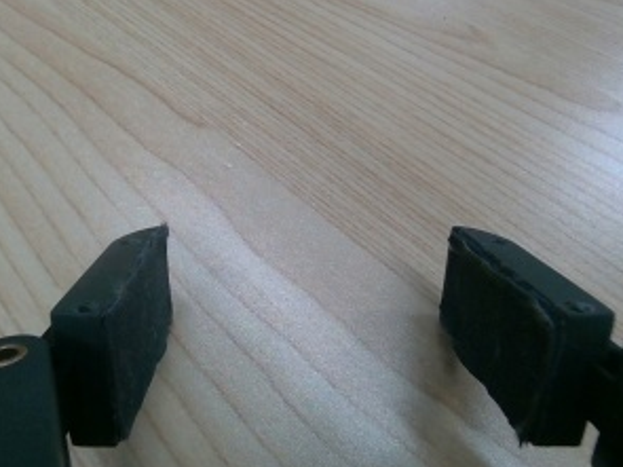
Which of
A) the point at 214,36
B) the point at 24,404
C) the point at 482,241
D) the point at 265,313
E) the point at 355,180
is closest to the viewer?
the point at 24,404

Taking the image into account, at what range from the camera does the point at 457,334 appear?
3.91 inches

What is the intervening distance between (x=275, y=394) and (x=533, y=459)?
5.3 centimetres

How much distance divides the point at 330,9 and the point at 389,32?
2.3 centimetres

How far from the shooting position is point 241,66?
5.82 inches

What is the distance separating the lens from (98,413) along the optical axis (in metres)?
0.06

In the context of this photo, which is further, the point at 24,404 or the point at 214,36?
the point at 214,36

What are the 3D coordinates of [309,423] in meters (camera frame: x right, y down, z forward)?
(-0.001, 0.039, 0.095)

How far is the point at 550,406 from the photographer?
0.07 meters

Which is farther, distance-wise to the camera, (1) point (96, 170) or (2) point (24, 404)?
(1) point (96, 170)

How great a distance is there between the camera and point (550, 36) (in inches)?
6.51

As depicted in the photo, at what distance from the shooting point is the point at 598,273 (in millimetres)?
119

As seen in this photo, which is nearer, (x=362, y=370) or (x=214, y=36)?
(x=362, y=370)

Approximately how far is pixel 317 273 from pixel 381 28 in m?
0.10

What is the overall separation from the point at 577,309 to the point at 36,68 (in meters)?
0.16

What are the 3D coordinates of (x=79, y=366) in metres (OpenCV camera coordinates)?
(-0.032, 0.018, 0.060)

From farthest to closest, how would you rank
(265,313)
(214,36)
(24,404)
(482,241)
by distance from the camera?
(214,36) → (265,313) → (482,241) → (24,404)

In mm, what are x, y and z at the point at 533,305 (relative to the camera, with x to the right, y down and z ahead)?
(31, 10, 68)

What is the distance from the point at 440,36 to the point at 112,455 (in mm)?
158

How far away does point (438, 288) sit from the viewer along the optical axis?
113 millimetres

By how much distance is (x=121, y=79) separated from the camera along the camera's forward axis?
142mm

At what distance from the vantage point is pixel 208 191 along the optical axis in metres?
0.12

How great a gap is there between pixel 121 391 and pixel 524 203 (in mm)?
110
